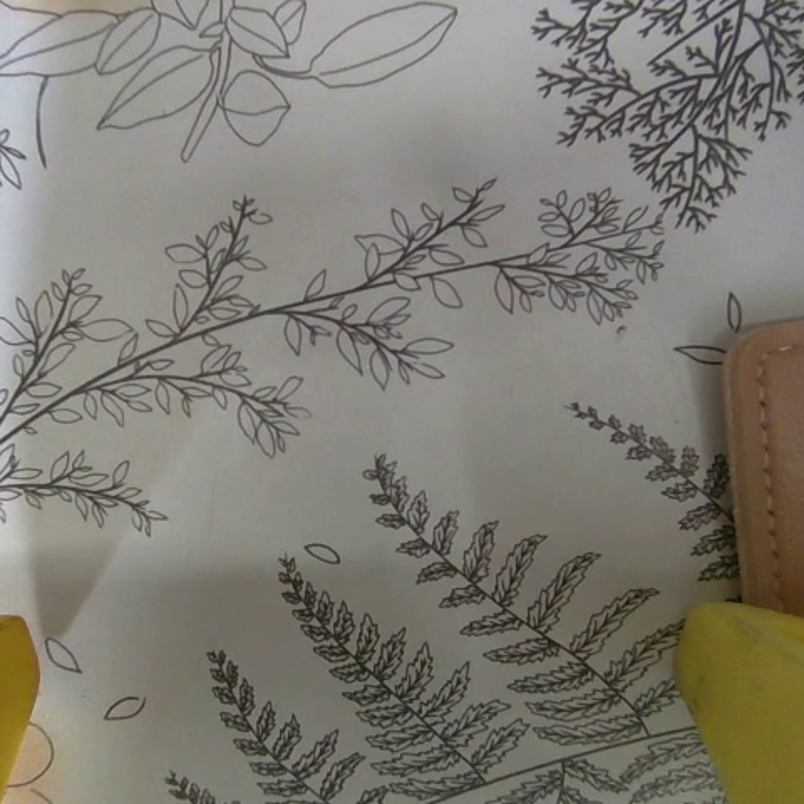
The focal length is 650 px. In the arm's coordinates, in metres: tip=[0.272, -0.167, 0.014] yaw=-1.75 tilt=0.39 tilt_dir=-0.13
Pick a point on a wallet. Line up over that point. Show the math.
Wallet: at (799, 376)
Going straight down, the gripper lands at: (358, 637)
Offset right in the picture: about 0.059 m
Offset up in the picture: about 0.037 m
Picture right, in the arm's axes = (cos(yaw), sin(yaw)) = (cos(-1.75), sin(-1.75)) = (-0.178, -0.984)
Picture up, in the arm's axes = (-sin(yaw), cos(yaw)) = (0.984, -0.178)
Move = offset right * picture right + offset up * picture up = 0.059 * (-0.178, -0.984) + 0.037 * (0.984, -0.178) = (0.026, -0.065) m
Goal = tip + move = (0.272, -0.167) + (0.026, -0.065) = (0.298, -0.232) m
Length of the move = sqrt(0.026^2 + (-0.065)^2) = 0.070 m
Already lined up (within 0.02 m)? 0.070 >= 0.02, so no
